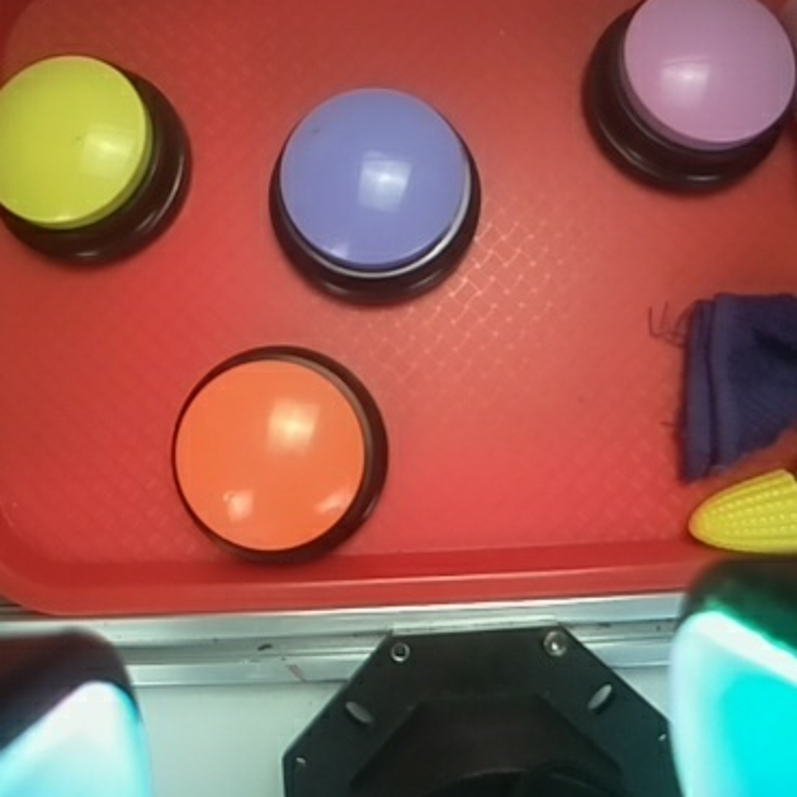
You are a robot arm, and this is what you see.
(1) Drawing a vertical line through the blue-purple button at pixel column 375, row 202, how many of the yellow button at pixel column 68, row 126 and the blue-purple button at pixel column 375, row 202 lie strictly to its left in the picture: one or none?
Solution: one
(2) To look directly at the yellow button at pixel column 68, row 126, should a person facing the camera head-on turn right or left?
Solution: right
(3) To find the red tray at pixel column 525, row 386 in a copy of this photo flipped top-to-bottom, should you look on the right or left?
Solution: right
(4) Which edge of the photo, right or left, is the red tray at pixel column 525, row 386 nearer to?
Solution: right
